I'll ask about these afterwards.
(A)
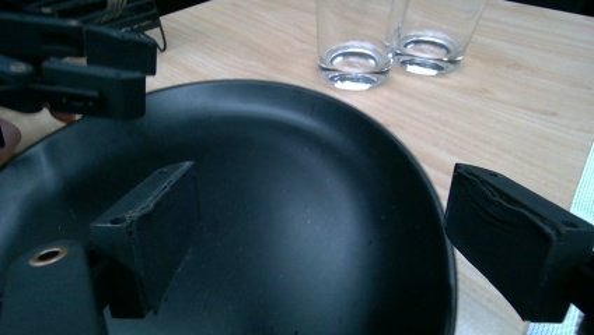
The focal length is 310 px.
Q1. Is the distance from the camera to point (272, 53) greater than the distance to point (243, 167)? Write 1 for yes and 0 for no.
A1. 1

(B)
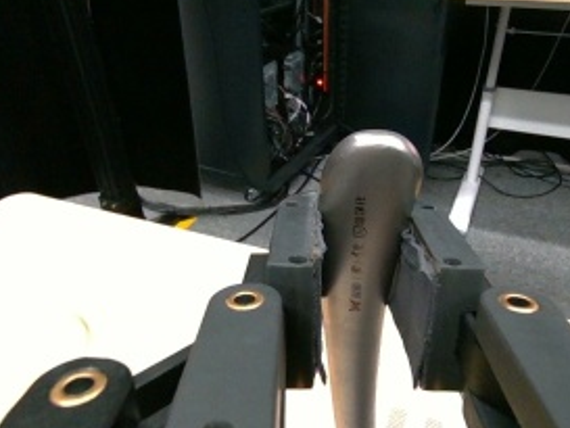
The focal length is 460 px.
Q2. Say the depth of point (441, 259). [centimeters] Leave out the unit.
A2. 7.5

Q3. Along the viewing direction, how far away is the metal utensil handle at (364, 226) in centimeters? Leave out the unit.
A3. 9.2

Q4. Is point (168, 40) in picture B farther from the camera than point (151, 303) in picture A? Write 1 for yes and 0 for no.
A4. 1

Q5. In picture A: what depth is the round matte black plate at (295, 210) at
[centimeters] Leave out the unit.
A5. 14.9

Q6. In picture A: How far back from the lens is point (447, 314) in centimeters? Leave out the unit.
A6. 9.6

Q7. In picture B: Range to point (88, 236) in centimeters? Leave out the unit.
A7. 47.3

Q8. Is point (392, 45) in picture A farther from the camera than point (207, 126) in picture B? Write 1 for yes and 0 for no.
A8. 0

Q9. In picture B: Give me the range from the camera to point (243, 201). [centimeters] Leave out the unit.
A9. 167.3

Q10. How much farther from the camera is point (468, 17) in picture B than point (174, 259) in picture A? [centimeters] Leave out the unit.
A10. 145.5

